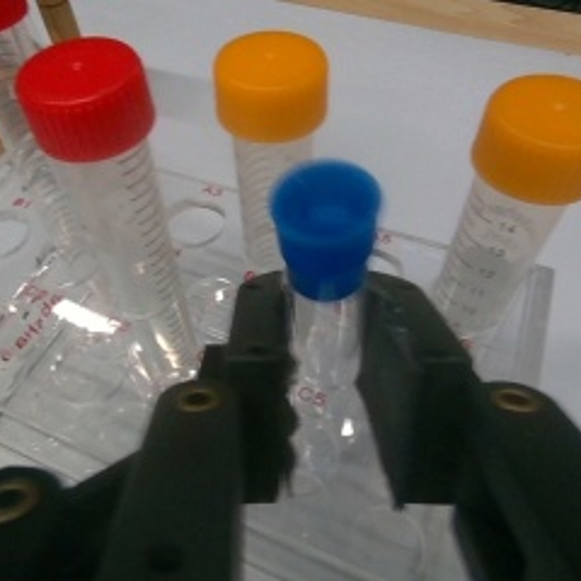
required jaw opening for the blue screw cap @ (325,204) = 13 mm.
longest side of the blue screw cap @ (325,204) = 20 mm.
